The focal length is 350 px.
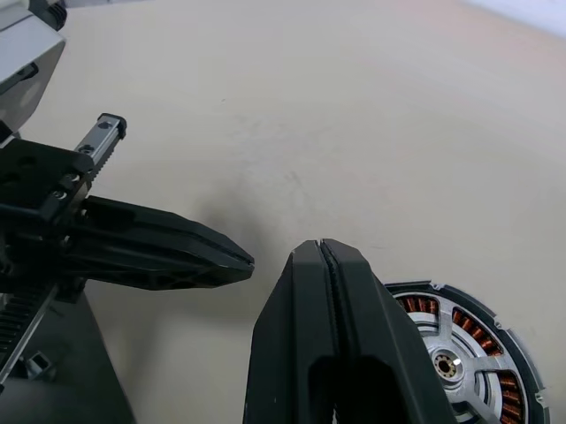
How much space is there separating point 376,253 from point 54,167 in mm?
175

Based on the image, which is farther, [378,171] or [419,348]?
[378,171]

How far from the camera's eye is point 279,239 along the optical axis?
0.222 m

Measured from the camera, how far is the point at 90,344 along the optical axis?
6.82 inches

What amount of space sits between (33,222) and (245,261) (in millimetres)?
76

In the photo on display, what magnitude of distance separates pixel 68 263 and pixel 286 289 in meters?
0.097

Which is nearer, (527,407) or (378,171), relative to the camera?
(527,407)

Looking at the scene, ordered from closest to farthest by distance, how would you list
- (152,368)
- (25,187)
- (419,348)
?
(419,348) → (25,187) → (152,368)

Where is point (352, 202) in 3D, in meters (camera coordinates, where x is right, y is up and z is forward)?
(0.052, 0.006, 0.248)

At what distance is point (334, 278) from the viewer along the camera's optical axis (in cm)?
7.4

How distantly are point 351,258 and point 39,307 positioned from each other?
116 mm

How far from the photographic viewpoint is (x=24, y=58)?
0.114 m

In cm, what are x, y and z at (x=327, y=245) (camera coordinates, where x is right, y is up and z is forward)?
(1.3, -0.9, 8.9)

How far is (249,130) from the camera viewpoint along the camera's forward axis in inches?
11.74

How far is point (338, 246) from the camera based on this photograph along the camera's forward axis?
8.9 centimetres

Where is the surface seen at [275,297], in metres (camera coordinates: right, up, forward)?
(-0.001, -0.018, 0.075)

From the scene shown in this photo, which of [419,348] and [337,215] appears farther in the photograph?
[337,215]

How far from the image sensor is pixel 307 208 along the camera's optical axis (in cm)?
24.1

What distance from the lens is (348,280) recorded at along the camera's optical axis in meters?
0.072

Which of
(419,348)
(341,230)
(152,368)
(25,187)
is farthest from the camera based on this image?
(341,230)

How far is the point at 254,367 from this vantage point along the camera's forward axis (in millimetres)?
61

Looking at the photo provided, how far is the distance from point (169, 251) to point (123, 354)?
0.075 meters

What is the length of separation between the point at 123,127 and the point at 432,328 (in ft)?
0.568
